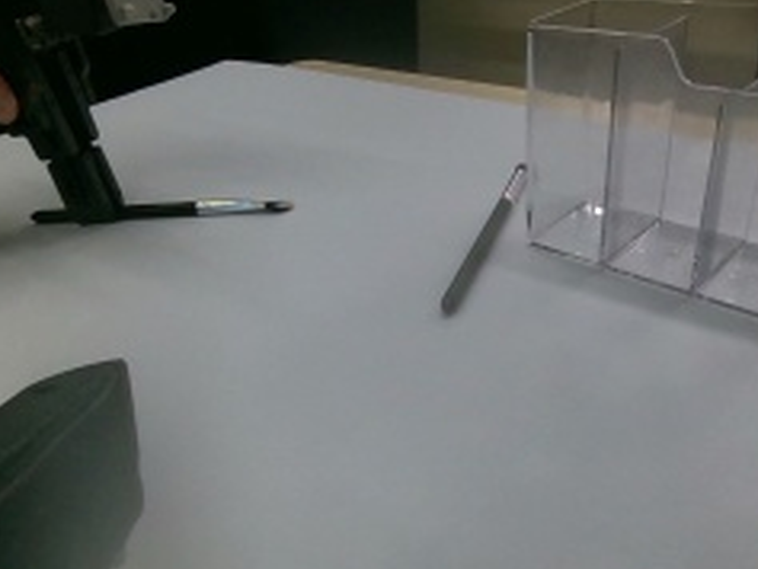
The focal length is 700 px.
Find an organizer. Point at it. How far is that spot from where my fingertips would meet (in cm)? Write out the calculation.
Where the fingertips would meet: at (463, 377), depth ≈ 11.2 cm
Organizer: at (711, 107), depth ≈ 24.4 cm
Ahead = object depth - fingertip depth = 24.4 - 11.2 = 13.2 cm
Right of the fingertips ≈ 9.8 cm
Down from the fingertips ≈ -8.8 cm
Distance = sqrt(ahead^2 + right^2 + down^2) = sqrt(13.2^2 + 9.8^2 + (-8.8)^2) = 18.6 cm
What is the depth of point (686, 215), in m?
0.27
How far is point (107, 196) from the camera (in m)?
0.39
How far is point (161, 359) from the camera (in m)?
0.28
